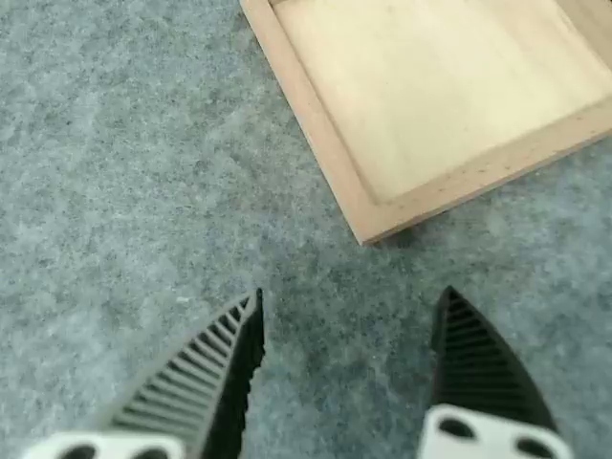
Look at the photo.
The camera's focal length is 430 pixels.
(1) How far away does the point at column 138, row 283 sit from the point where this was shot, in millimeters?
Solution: Roughly 135 mm from the viewpoint.
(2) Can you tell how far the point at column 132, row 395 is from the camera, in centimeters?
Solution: The depth is 8.3 cm.
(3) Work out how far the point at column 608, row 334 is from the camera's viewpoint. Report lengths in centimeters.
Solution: 11.7 cm from the camera.
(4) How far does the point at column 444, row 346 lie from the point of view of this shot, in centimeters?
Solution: The camera is 9.3 cm from the point at column 444, row 346.
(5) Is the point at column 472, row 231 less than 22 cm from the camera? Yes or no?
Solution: yes
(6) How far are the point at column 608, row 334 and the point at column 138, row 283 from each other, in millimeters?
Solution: Around 135 mm.
